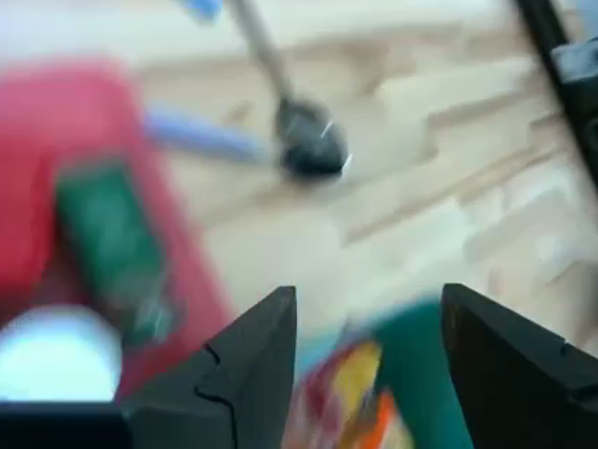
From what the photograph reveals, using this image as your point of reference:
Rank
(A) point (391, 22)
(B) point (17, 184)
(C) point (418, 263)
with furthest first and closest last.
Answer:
1. (A) point (391, 22)
2. (C) point (418, 263)
3. (B) point (17, 184)

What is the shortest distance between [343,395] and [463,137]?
344mm

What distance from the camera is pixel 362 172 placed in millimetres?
406

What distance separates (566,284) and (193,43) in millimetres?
479

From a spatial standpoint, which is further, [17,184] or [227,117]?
[227,117]

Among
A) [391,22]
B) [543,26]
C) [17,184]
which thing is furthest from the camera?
[543,26]

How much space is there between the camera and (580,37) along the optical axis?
2.256 feet

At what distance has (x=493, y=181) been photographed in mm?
497

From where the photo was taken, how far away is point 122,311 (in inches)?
9.90

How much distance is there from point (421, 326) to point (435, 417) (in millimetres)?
69

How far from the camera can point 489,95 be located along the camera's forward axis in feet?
1.74

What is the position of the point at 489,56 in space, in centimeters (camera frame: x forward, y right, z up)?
(55.0, 23.5, 20.7)

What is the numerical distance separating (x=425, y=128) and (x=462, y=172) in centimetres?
6.2

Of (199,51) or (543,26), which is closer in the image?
(199,51)

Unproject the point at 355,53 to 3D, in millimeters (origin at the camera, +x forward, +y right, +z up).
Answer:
(435, 55, 163)

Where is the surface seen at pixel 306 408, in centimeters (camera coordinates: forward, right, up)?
(23.7, 0.4, -9.5)

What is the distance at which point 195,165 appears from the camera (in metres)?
0.33

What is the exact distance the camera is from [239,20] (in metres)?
0.38

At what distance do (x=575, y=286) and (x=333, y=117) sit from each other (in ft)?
1.22

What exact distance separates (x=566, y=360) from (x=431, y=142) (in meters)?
0.42

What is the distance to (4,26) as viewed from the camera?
0.29 metres

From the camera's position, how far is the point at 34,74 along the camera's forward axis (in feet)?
0.96
